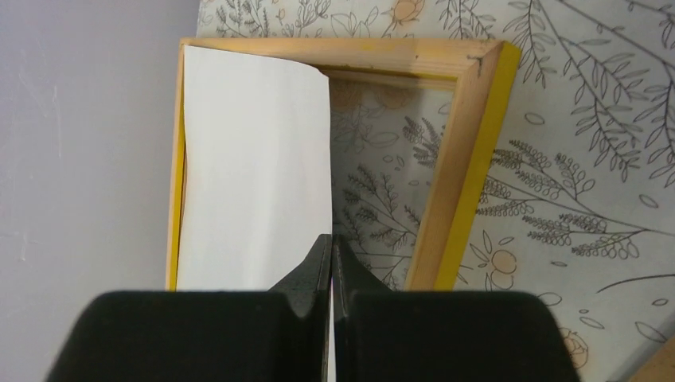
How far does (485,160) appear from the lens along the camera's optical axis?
5.73 inches

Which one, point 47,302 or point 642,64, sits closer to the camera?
point 642,64

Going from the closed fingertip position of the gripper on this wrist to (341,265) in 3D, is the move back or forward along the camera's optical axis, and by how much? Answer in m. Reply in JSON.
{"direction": "back", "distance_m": 0.047}

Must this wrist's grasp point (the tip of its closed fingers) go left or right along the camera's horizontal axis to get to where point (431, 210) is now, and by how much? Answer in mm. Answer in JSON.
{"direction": "right", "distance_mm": 42}

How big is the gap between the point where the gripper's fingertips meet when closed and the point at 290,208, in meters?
0.092

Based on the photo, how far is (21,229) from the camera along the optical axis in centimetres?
37.9

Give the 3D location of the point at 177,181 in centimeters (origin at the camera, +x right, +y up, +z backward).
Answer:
(-18.1, 1.5, -38.3)

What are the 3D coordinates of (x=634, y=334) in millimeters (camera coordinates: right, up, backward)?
(102, -48, -117)

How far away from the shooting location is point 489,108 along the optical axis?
0.134 m

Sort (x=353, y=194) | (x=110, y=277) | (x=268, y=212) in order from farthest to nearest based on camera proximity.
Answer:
(x=110, y=277) → (x=268, y=212) → (x=353, y=194)

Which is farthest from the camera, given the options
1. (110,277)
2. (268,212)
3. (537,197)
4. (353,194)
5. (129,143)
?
(110,277)

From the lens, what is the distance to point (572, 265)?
130 millimetres

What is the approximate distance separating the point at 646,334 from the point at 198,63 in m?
0.349

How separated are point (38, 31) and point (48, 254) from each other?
0.818ft

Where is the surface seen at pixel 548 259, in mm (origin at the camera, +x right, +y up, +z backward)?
(83, -26, -135)

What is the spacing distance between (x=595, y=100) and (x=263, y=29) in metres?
0.234

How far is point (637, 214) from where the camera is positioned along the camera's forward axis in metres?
0.115

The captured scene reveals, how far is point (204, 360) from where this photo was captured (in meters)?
0.030

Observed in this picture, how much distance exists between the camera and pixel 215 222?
0.335 meters

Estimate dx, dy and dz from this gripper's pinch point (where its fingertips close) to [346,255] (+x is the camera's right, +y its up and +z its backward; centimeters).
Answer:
(0.5, -0.1, 3.7)

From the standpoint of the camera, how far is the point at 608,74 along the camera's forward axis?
119 millimetres

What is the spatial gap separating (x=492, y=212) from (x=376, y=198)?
0.066 metres

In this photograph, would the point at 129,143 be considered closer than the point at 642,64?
No

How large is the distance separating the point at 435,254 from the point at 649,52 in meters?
0.102

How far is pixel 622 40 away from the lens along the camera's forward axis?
11.6 centimetres

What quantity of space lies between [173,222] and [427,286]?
33.5cm

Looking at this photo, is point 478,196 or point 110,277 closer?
point 478,196
